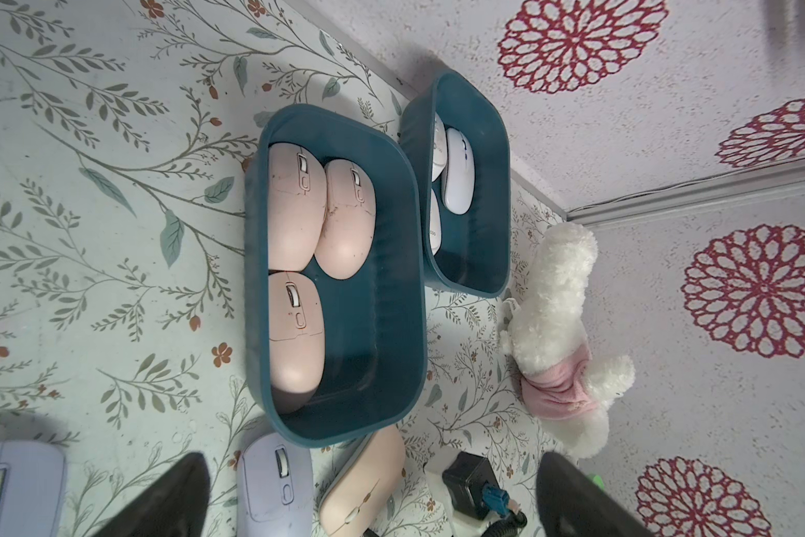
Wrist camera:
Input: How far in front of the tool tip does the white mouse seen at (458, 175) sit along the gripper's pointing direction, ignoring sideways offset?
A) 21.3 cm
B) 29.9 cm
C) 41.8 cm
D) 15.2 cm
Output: C
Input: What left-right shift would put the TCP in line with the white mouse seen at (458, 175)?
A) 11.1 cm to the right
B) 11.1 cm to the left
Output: A
